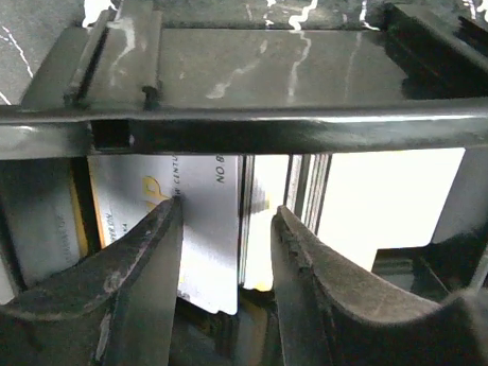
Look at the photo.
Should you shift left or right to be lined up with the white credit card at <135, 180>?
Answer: left
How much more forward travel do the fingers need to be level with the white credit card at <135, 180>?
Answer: 5 millimetres
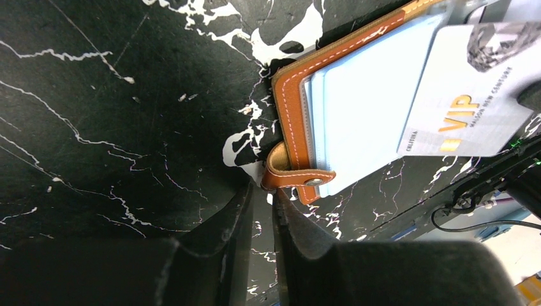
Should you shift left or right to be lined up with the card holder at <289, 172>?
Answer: right
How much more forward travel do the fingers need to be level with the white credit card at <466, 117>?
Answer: 22 millimetres
